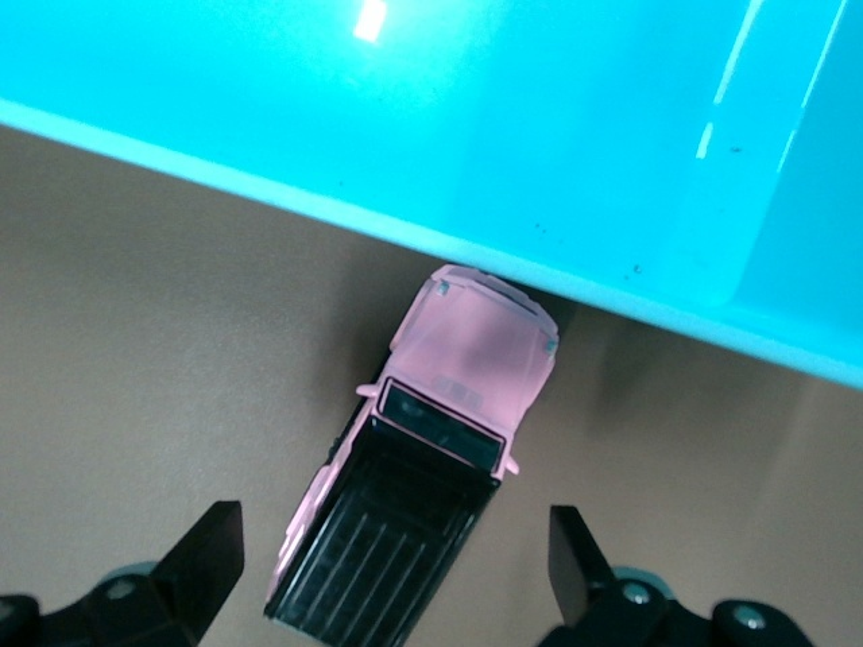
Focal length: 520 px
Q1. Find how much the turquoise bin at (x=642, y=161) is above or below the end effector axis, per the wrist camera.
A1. up: 11.3 cm

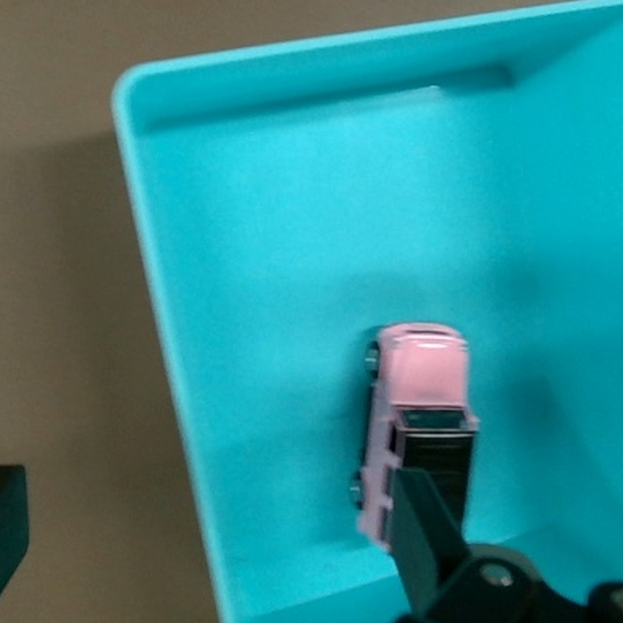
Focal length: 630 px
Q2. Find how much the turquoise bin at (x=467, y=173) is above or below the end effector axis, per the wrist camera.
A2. up: 8.4 cm

